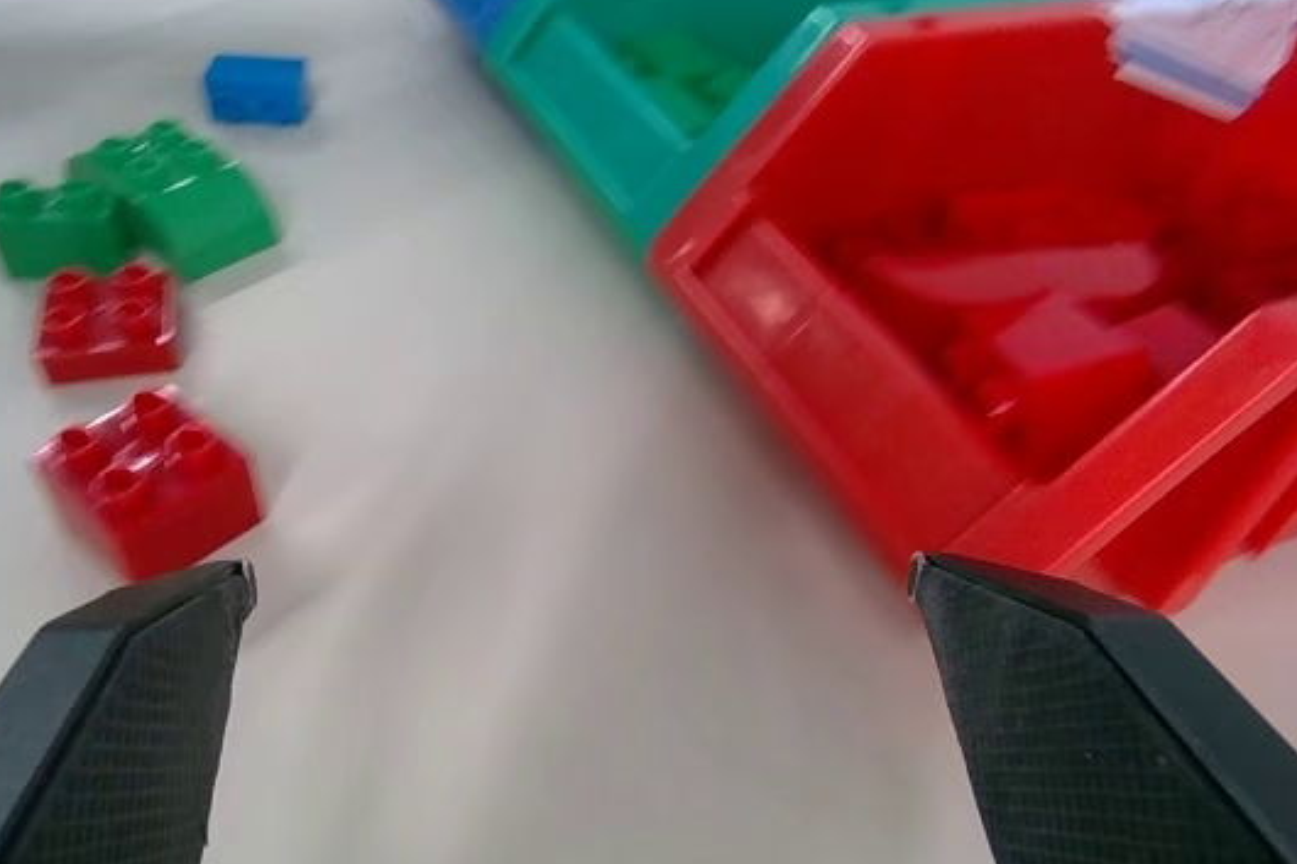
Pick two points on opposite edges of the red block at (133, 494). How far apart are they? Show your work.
Actual size ≈ 3.4 cm
Endpoints: (73, 529), (226, 441)
Apparent size = √((226 − 73)² + (529 − 441)²) = 177 px
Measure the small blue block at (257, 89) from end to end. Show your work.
Actual size ≈ 3.3 cm
Endpoints: (206, 89), (307, 89)
Apparent size = 307 − 206 = 101 px
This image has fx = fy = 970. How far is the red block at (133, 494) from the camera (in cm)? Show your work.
Distance = focal length × actual size ÷ apparent size = 970 × 3.4 ÷ 177 = 18.6 cm
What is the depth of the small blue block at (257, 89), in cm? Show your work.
Distance = focal length × actual size ÷ apparent size = 970 × 3.3 ÷ 101 = 31.7 cm
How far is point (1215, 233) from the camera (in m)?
0.24
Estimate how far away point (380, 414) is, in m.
0.23
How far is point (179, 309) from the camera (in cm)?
25.4
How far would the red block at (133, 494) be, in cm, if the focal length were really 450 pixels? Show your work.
Distance = focal length × actual size ÷ apparent size = 450 × 3.4 ÷ 177 = 8.6 cm
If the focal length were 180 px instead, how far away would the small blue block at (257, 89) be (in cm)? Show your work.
Distance = focal length × actual size ÷ apparent size = 180 × 3.3 ÷ 101 = 5.9 cm
